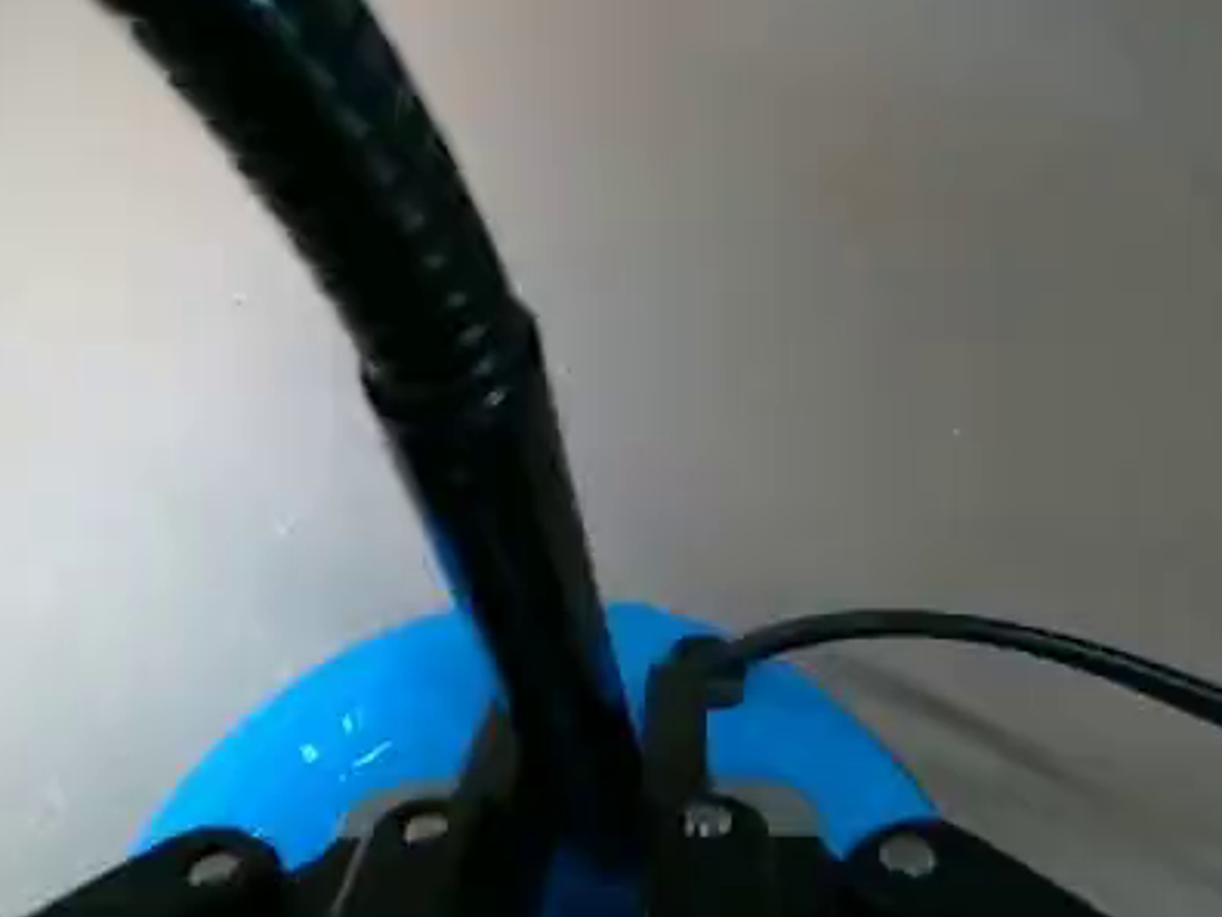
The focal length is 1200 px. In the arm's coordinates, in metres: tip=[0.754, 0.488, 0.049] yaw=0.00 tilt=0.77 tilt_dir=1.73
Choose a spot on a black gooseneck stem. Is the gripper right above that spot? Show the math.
Black gooseneck stem: pixel (455, 356)
Spot straight below the gripper: (608, 717)
Gap right in the image ≈ 0.009 m (measured in the arm's xy plane; from this camera angle, the point appears left of the landing spot)
Gap up in the image ≈ -0.008 m (measured in the arm's xy plane; from this camera angle, the point appears above the landing spot)
Image right, in the arm's axes = (cos(yaw), sin(yaw)) = (cos(0.00), sin(0.00)) = (1.000, 0.000)
Image up, in the arm's axes = (-sin(yaw), cos(yaw)) = (0.000, 1.000)
Move = gap right · image right + gap up · image up = 0.009 · (1.000, 0.000) + (-0.008) · (0.000, 1.000) = (0.009, -0.008) m
New position = tip + move = (0.754, 0.488) + (0.009, -0.008) = (0.763, 0.480) m
Length of the move = √(0.009² + (-0.008)²) = 0.012 m
Lined up (within 0.02 m)? 0.012 < 0.02, so yes
